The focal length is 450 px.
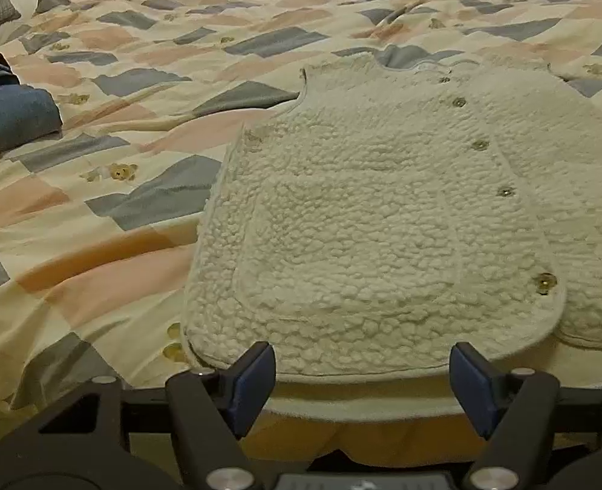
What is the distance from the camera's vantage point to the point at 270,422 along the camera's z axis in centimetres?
26.0

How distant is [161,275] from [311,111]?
0.25 m

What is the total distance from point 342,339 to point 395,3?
36.69 inches

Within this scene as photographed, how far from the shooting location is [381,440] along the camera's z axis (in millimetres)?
261

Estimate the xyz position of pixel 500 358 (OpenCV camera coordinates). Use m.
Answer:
(0.113, 0.066, 0.235)

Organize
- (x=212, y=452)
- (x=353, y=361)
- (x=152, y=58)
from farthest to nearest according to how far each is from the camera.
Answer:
(x=152, y=58)
(x=353, y=361)
(x=212, y=452)

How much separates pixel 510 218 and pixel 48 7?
5.233ft

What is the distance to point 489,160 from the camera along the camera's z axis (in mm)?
368

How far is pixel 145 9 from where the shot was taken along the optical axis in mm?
1142

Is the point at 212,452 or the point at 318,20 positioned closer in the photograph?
the point at 212,452

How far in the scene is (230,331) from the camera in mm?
275

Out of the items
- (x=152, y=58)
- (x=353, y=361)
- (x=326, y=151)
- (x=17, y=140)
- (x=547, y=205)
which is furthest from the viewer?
(x=152, y=58)

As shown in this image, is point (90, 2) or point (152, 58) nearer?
point (152, 58)

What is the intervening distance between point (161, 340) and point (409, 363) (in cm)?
16.6

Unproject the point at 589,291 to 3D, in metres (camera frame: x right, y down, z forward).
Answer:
(0.185, 0.031, 0.248)

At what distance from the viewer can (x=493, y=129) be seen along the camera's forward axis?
0.41 metres

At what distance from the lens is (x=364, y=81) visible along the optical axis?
574mm

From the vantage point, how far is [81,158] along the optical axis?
0.53 meters

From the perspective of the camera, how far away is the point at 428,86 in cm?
51.5

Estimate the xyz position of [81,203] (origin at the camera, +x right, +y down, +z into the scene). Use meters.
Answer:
(-0.243, -0.044, 0.454)

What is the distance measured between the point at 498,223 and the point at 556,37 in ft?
2.06

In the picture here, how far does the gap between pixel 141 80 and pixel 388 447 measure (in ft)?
2.43

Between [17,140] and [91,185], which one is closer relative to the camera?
[91,185]
